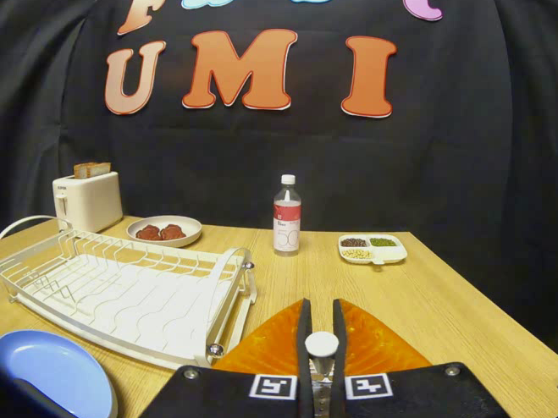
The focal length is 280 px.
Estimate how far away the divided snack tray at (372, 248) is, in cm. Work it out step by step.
Real span ≈ 15.0 cm
Edge pixels: (338, 250), (406, 250)
Apparent span = 406 - 338 = 68 px
Distance = focal length × real span / apparent span = 280 × 15.0 / 68 = 61.8 cm
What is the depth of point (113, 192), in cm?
61.7
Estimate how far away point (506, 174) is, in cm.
72.6
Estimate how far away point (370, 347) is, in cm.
9.1
